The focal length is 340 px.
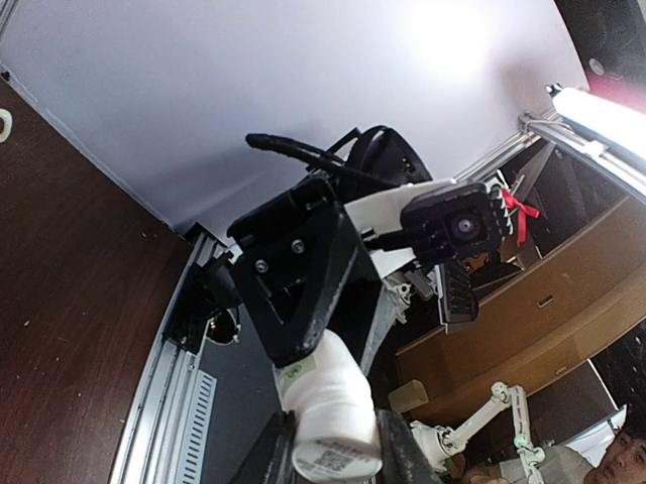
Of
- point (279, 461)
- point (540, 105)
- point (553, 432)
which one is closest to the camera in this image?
point (279, 461)

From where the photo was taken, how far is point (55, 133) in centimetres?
50.4

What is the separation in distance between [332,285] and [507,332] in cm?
283.5

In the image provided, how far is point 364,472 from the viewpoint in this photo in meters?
0.079

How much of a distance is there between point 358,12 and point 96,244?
615 millimetres

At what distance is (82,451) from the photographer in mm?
287

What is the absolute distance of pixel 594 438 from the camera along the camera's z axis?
7.176 feet

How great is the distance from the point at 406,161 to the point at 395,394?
2.624 meters

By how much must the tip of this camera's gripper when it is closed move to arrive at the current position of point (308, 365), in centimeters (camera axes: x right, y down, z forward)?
(-0.9, -1.6, 1.2)

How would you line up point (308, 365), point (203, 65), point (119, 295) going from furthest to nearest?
1. point (203, 65)
2. point (119, 295)
3. point (308, 365)

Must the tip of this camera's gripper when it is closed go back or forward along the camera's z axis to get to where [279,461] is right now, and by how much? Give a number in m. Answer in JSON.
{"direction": "back", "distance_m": 0.023}

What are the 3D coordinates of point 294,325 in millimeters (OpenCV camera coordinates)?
(-14, 26, 117)

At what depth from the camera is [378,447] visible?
0.247 feet

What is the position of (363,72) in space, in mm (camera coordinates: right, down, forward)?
(58, -335, 573)

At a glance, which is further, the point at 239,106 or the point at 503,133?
the point at 503,133

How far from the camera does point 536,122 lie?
575 mm

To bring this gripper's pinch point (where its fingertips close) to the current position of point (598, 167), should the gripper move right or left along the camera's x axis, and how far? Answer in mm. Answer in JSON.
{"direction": "right", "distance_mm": 421}

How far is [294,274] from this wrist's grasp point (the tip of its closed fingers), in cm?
8.2

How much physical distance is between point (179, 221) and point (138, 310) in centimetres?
29.0

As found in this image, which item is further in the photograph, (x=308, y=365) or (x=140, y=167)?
(x=140, y=167)

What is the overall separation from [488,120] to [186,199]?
67.2 centimetres

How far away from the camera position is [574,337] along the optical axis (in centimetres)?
213.7

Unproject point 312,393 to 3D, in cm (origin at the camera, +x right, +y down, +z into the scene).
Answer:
(-0.6, 4.0, 9.1)

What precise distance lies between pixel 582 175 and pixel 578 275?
6.026ft

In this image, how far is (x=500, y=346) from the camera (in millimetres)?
2466

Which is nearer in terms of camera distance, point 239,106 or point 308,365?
point 308,365

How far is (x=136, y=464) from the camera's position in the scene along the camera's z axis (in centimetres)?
33.4
